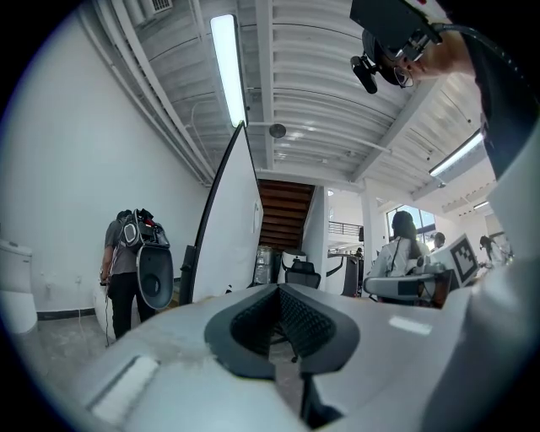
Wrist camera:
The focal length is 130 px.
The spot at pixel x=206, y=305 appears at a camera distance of 6 cm.
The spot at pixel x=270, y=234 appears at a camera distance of 357 cm.
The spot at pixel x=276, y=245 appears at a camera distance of 365 cm.
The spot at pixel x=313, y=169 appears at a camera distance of 226 cm.
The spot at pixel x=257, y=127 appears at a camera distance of 167 cm.
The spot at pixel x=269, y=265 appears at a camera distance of 266 cm.
